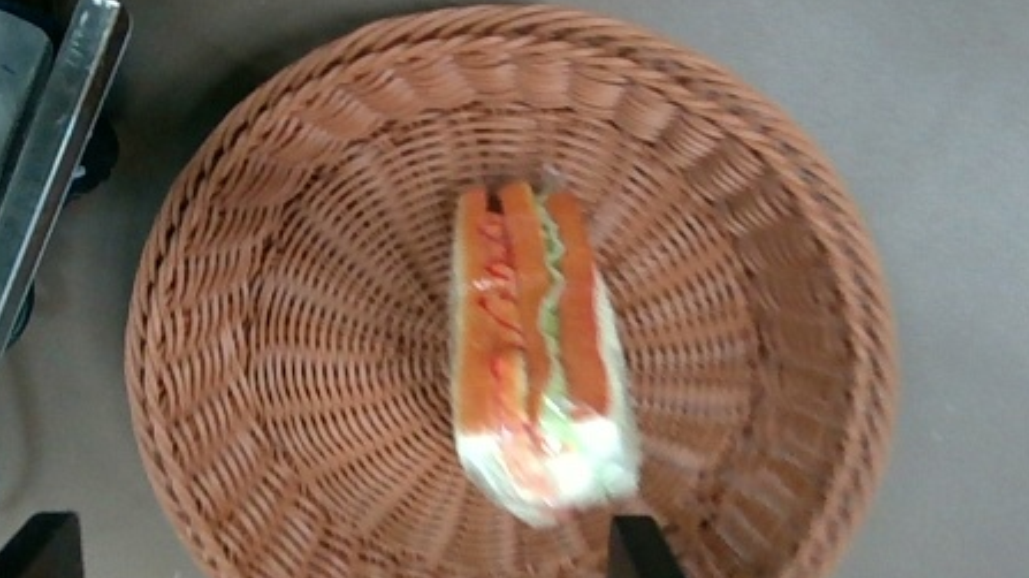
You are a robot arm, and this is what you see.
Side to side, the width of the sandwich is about 5.4 cm.
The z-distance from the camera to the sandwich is 28.0 cm.
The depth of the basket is 39.5 cm.
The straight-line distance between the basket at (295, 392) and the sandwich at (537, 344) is 15.1 cm.
